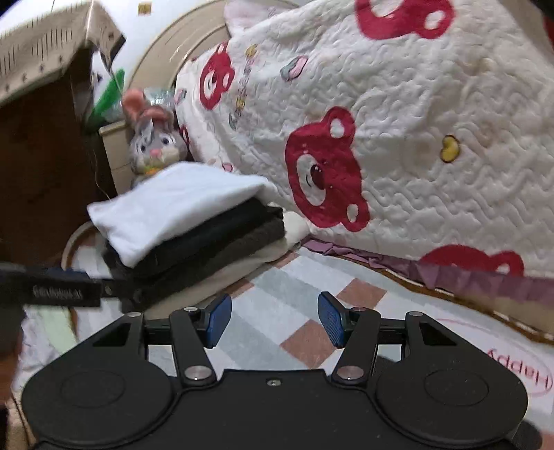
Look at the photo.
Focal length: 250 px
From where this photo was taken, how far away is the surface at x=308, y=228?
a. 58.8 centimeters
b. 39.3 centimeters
a

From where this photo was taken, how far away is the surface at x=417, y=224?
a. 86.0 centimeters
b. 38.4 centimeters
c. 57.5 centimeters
b

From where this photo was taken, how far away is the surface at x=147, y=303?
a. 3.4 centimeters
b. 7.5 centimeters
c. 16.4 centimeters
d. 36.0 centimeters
d

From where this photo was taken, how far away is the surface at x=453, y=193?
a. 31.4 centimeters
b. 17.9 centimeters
a

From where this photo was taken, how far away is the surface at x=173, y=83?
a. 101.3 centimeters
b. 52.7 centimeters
a

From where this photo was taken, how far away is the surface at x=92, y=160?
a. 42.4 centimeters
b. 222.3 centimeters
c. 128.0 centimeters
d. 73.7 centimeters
d

